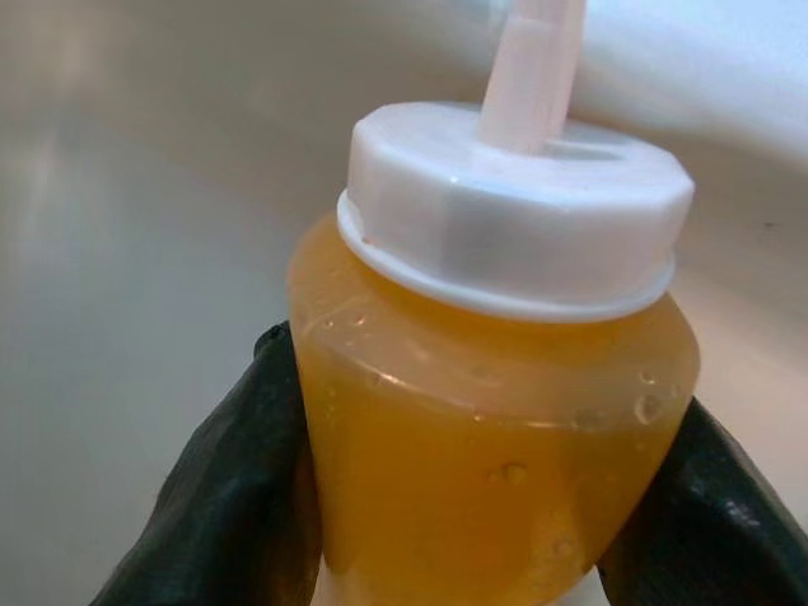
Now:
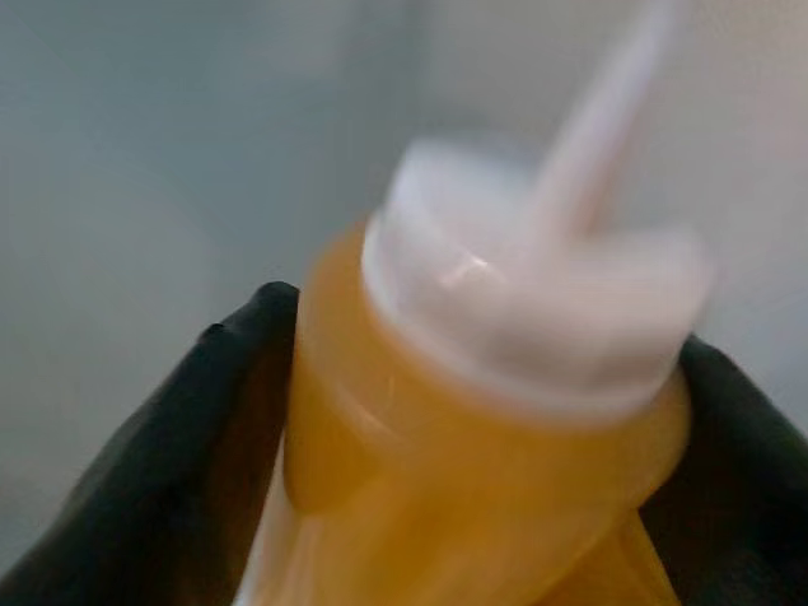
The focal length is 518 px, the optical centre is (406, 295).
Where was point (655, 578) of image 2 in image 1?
out of view
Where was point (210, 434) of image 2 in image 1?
on the gripper
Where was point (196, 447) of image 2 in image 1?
on the gripper
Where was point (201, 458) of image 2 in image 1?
on the gripper
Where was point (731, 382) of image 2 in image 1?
on the gripper
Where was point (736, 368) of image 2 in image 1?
on the gripper
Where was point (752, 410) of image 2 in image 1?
on the gripper
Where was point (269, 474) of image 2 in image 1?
on the gripper
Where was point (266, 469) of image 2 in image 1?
on the gripper
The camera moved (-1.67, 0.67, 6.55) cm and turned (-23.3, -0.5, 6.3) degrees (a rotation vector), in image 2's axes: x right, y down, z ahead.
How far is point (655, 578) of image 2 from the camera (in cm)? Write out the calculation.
Same point in image 1: out of view, so can't triangulate
Depth by eye ≈ 7.1 cm
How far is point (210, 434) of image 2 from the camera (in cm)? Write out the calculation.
Same point in image 1: it moves with the camera, so can't triangulate
Depth by eye ≈ 6.0 cm
